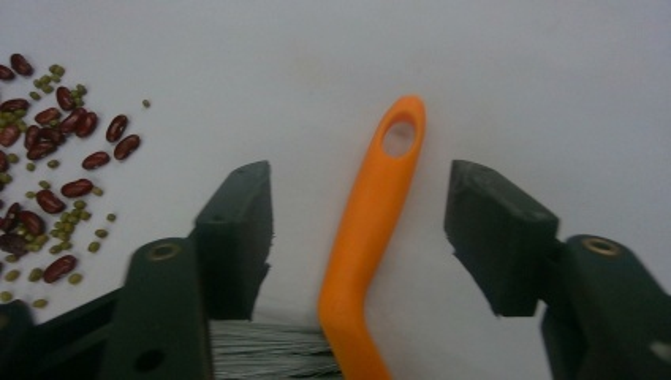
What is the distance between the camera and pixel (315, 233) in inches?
6.4 inches

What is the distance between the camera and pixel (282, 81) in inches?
7.5 inches

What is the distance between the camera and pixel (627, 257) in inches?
2.6 inches

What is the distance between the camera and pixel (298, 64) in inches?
7.6 inches

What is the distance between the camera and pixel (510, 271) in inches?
3.0 inches

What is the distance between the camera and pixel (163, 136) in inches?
7.3 inches

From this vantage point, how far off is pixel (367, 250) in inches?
5.7 inches

